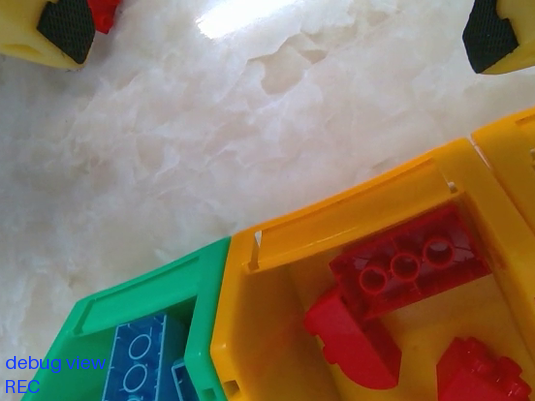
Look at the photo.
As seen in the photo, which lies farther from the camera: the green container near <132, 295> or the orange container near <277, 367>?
The green container.

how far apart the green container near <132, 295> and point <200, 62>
14.3cm.

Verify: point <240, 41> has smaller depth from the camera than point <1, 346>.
Yes.

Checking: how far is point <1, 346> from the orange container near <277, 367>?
27.7cm.

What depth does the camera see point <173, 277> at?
20.4cm.

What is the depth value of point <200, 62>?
23.3cm.

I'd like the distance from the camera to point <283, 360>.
17.8cm.

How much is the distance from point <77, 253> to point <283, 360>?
18.5cm.

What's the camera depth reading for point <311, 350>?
20.3cm.

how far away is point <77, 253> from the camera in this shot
28.5cm.

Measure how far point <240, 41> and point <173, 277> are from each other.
13.9cm.

